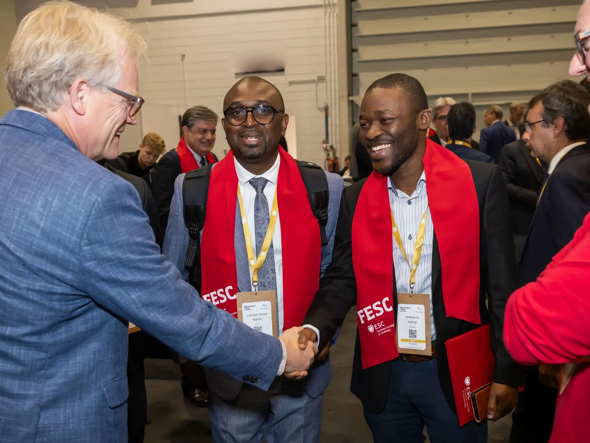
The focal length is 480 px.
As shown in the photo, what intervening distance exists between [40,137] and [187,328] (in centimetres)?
55

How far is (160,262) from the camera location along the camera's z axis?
1.12 metres

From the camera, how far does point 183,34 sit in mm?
9780

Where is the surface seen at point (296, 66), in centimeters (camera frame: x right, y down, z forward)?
(3, -304, 934)

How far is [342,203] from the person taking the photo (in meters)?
1.95

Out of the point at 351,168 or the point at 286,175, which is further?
the point at 351,168

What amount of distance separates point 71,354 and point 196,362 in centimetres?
31

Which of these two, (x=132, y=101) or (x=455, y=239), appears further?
(x=455, y=239)

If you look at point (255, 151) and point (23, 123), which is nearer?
point (23, 123)

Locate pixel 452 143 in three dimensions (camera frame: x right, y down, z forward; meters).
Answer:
(1.35, -0.67, 4.06)

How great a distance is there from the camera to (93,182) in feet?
3.30

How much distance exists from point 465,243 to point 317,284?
60 centimetres

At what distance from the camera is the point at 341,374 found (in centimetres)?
384

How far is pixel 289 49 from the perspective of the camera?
932 cm

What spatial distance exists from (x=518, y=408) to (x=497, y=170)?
1.58 metres

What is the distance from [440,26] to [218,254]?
28.8ft

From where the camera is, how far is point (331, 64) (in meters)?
9.26

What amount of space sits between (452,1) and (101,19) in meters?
9.31

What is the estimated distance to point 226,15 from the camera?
954 cm

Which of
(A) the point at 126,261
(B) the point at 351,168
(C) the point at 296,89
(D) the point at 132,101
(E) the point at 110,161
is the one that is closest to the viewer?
(A) the point at 126,261

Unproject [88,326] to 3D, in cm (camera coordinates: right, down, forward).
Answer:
(-48, 24, 111)

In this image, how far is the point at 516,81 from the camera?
29.5ft

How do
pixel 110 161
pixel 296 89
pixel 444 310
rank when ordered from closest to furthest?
1. pixel 444 310
2. pixel 110 161
3. pixel 296 89
